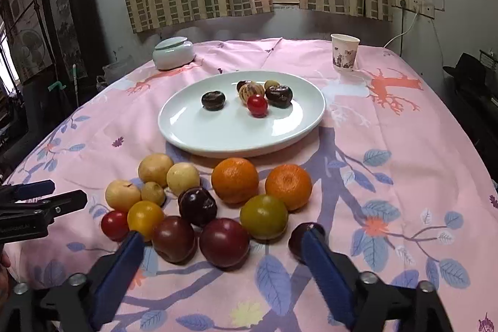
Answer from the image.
**Question:** For someone standing behind the camera and facing the same way, is the dark red round fruit at 224,242 to their right or left of the paper cup at 345,45?
**Answer:** Left.

**Question:** Dragging the mouse pointer from the dark cherry at 213,100 to the paper cup at 345,45 in this image, which way would it move, left or right?
**Answer:** Right.

